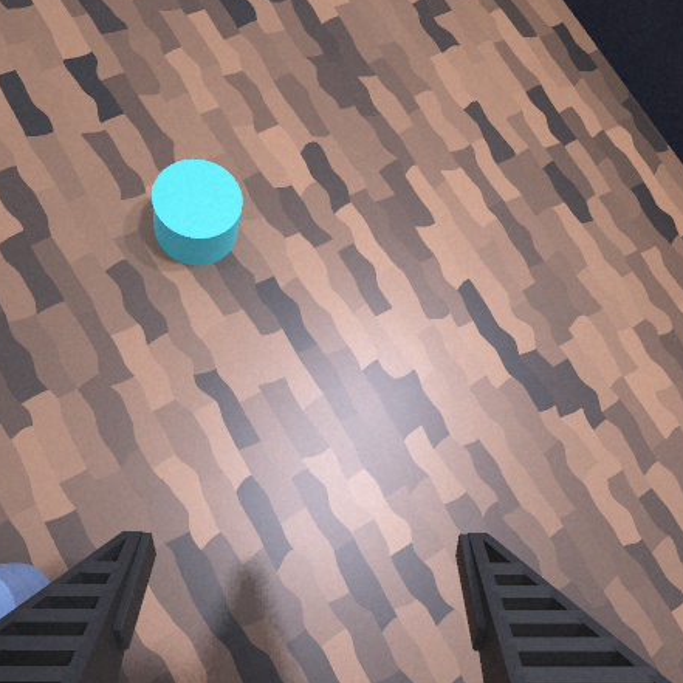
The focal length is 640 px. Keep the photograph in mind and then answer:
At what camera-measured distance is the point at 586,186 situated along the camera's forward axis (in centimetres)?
36.9

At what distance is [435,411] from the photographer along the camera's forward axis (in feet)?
1.006

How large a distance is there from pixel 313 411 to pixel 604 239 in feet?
0.643

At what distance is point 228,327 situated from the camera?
0.968 ft

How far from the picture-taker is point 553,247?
35.1 cm

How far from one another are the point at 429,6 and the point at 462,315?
19.2 cm

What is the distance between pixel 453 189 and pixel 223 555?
0.715 feet

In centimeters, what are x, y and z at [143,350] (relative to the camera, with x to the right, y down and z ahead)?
(-8.7, 0.4, 28.3)

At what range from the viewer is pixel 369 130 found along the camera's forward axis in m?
0.346

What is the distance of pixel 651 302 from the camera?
35.6 cm

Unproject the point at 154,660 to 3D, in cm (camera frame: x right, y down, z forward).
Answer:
(-7.3, 12.4, 24.8)

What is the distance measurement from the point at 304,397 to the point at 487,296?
0.111m

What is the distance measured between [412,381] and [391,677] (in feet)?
0.423

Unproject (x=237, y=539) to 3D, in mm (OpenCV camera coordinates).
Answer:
(-44, 83, 269)

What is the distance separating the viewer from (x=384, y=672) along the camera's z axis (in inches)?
10.49

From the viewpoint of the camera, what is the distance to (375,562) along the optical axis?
279 mm

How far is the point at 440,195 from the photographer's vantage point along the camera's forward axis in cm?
34.4
